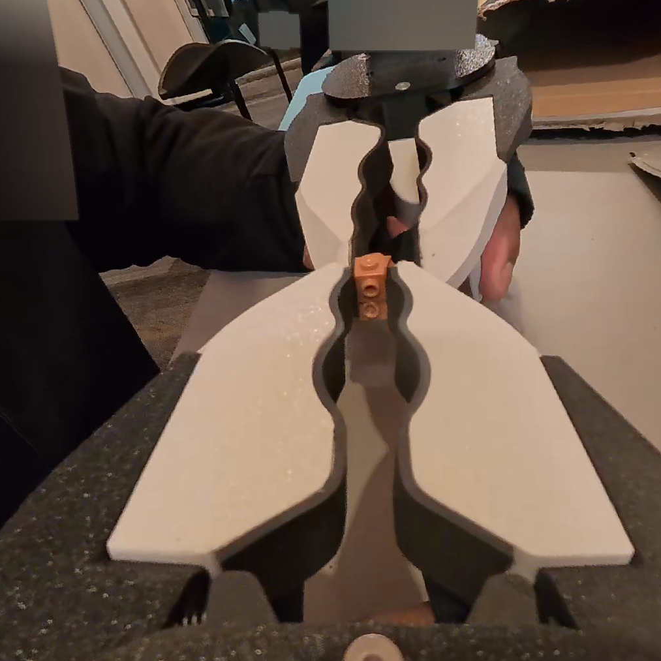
The distance from the camera to point (x=248, y=538) comes out to 3in.
The distance from the camera to point (x=575, y=19) is 22in.
A string stretched from point (x=126, y=40) to point (x=575, y=19) would measure 121in.
Given point (x=248, y=168) and point (x=126, y=40), the farther one from the lens is point (x=126, y=40).
From the lens, point (x=302, y=609) is about 8in away.
